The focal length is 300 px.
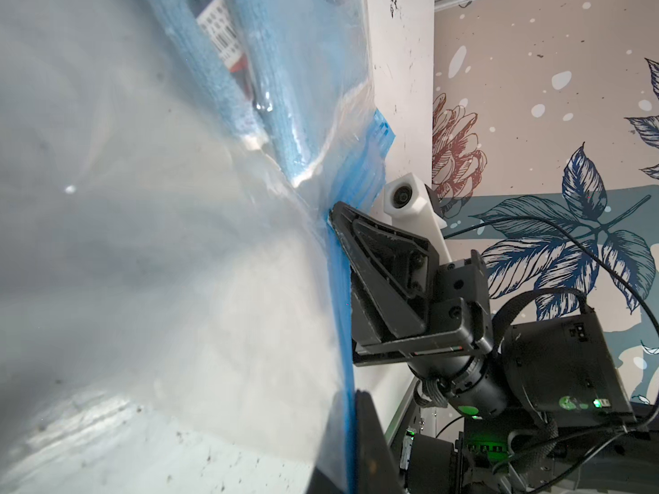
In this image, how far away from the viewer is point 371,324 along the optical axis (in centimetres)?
18.8

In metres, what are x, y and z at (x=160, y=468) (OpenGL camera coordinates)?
(-0.059, -0.073, -0.115)

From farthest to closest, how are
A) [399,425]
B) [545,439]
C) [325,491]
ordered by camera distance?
1. [399,425]
2. [545,439]
3. [325,491]

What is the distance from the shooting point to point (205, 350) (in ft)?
0.425

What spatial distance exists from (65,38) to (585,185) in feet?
2.272

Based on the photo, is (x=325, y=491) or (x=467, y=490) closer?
(x=325, y=491)

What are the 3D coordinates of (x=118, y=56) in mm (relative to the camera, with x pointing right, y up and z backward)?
(-62, 53, -92)

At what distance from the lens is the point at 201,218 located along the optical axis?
123 mm

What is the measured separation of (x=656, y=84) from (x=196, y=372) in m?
0.759

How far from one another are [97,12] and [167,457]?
0.447ft

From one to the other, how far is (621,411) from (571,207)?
0.484m

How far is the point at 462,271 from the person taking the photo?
0.636 feet

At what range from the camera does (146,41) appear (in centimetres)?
9.8

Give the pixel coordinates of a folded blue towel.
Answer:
(284, 86)

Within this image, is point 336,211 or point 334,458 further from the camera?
point 336,211

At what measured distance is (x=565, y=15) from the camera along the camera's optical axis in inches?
21.01

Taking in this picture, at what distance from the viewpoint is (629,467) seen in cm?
20.9

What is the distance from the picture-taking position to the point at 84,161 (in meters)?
0.088
